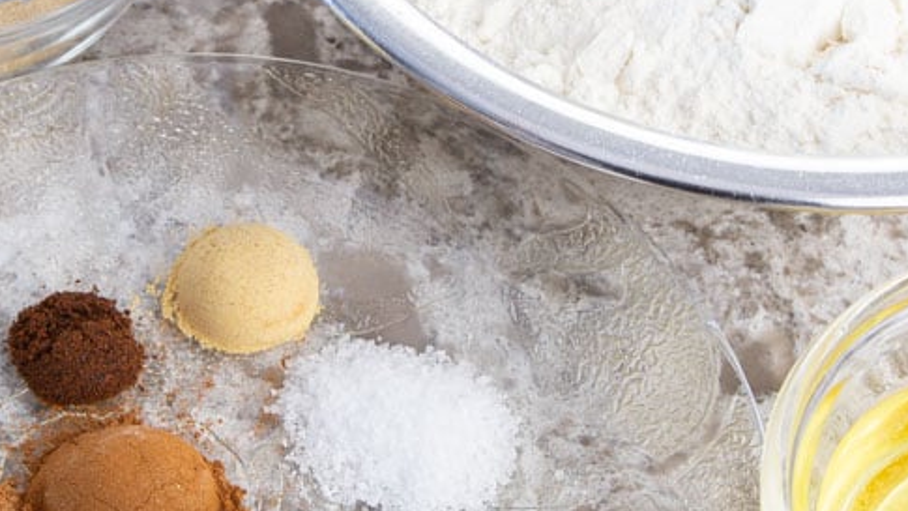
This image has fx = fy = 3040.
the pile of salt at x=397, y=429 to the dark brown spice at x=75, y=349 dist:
2 in.
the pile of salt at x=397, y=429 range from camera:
21 in.
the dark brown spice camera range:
21 in.
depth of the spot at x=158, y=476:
21 in.
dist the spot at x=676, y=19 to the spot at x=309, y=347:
4 in.
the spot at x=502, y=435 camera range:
21 in.
